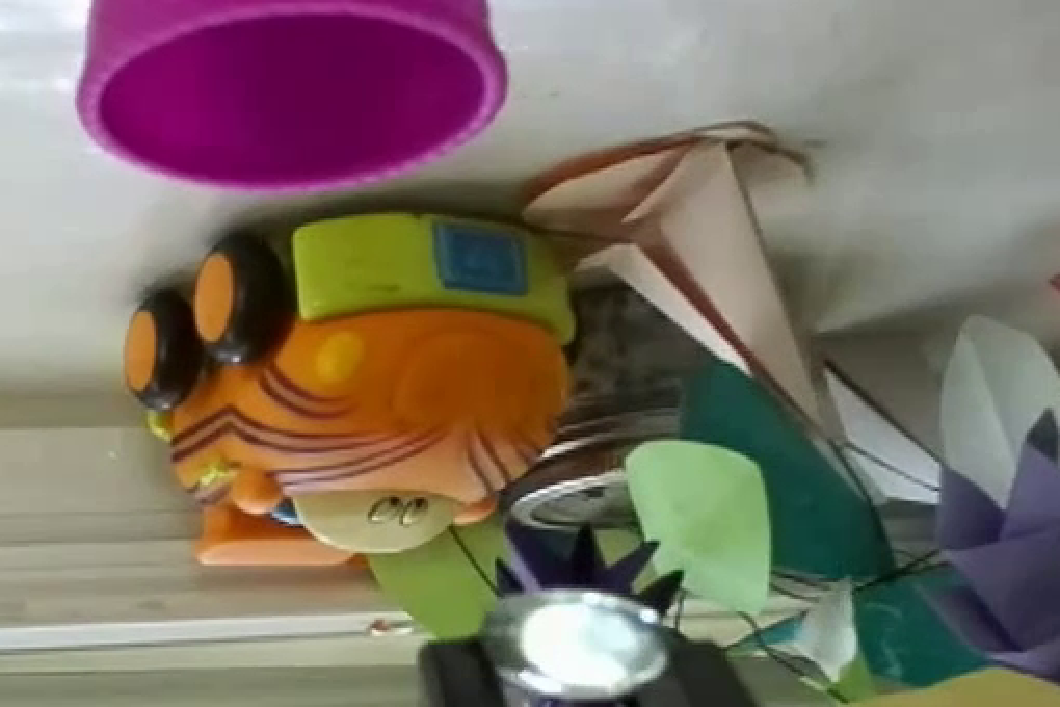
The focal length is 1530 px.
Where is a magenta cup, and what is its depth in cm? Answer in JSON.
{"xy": [289, 67], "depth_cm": 23.1}
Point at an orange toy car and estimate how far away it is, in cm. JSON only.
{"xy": [346, 379], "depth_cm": 33.2}
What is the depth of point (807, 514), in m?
0.330
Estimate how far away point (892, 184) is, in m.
0.344
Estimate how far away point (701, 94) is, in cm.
29.2
